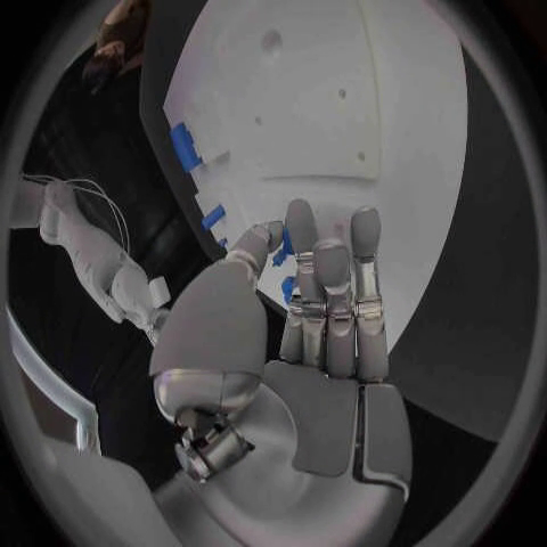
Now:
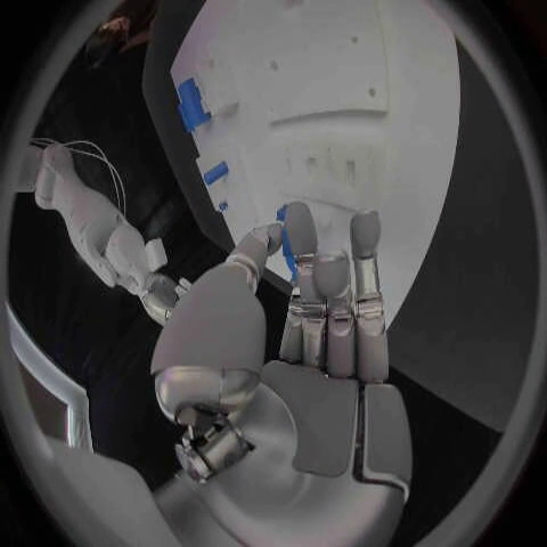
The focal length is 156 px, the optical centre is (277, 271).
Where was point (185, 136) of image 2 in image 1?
[183, 172]
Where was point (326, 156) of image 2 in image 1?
[317, 217]
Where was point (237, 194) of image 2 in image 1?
[236, 236]
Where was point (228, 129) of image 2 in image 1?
[222, 175]
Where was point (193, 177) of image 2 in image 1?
[194, 211]
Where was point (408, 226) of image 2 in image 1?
[401, 280]
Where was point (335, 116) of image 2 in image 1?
[325, 176]
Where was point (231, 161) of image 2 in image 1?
[228, 206]
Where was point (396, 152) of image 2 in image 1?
[388, 213]
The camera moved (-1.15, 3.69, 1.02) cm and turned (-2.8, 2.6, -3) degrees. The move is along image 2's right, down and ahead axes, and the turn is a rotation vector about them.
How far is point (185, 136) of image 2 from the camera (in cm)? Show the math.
Match in image 1: (183, 172)
Lens distortion: too large to triangulate
Depth by eye ≈ 26.6 cm
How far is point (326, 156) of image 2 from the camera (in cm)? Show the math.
Match in image 1: (317, 217)
Lens distortion: too large to triangulate
Depth by eye ≈ 11.3 cm
